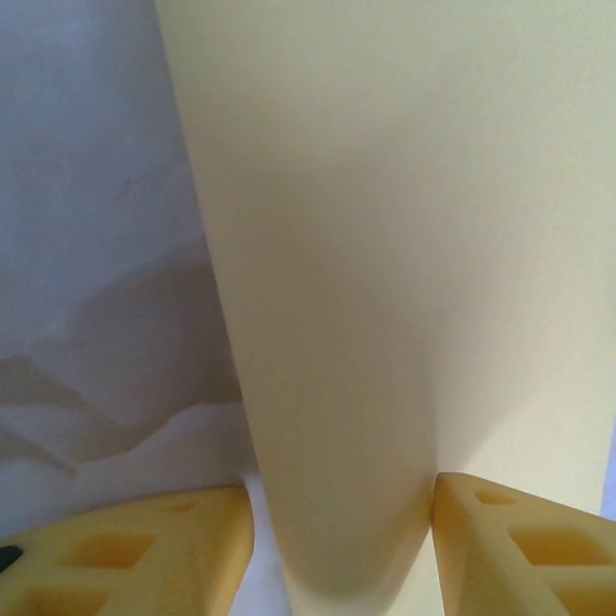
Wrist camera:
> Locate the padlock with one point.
I'd need a view that shows the padlock, and this one doesn't.
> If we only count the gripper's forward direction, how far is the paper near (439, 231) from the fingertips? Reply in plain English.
Roughly 1.0 cm ahead of the tips.
